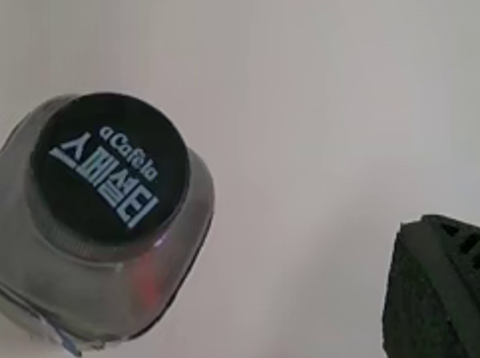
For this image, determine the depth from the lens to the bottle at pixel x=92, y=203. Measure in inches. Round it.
Approximately 7 in.
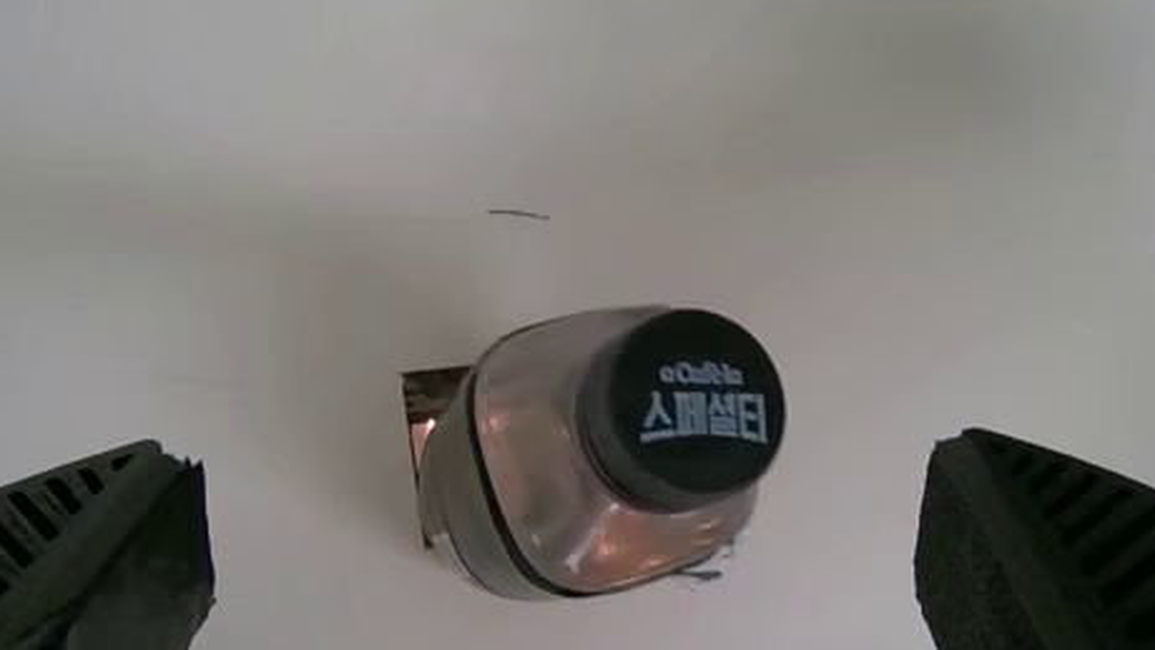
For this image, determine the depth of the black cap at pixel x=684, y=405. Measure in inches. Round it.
Approximately 8 in.
